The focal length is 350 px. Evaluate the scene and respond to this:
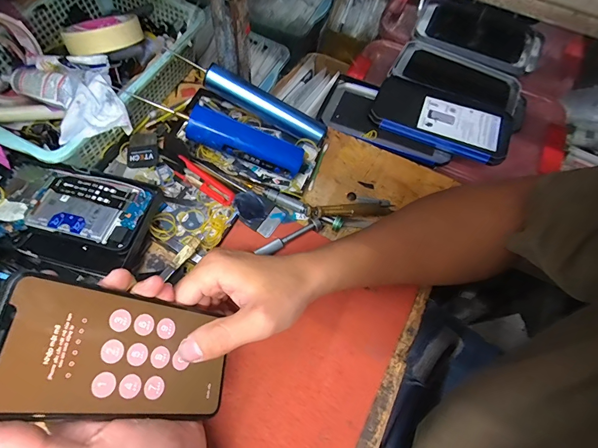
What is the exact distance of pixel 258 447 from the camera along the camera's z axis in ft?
0.970

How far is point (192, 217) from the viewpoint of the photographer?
381 millimetres

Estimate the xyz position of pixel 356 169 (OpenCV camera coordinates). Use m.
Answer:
(0.069, -0.067, 0.431)

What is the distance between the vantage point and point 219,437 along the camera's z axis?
11.62 inches

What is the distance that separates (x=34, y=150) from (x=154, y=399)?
0.863 feet

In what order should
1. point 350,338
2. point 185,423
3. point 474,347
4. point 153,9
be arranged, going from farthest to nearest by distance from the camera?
point 474,347 → point 153,9 → point 350,338 → point 185,423

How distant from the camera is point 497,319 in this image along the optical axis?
34.19 inches

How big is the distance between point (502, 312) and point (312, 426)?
70.5 cm

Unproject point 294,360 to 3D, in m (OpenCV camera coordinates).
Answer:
(-0.005, 0.129, 0.327)

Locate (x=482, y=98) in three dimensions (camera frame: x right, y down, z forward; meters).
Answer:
(0.247, -0.171, 0.492)

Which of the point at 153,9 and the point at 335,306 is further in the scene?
the point at 153,9

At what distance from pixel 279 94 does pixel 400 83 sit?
0.203 m

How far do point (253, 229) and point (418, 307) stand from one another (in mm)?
191

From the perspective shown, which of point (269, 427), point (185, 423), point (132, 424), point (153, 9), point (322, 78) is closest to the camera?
point (132, 424)

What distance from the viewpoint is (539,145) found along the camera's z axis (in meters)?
0.493

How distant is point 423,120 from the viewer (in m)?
0.473

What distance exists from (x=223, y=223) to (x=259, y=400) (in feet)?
0.592

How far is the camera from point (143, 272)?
1.150ft

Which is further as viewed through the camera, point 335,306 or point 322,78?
point 322,78

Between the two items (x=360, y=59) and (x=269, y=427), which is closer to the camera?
(x=269, y=427)

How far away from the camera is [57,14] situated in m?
0.418

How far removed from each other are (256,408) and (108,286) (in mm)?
176

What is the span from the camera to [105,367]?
0.205 m
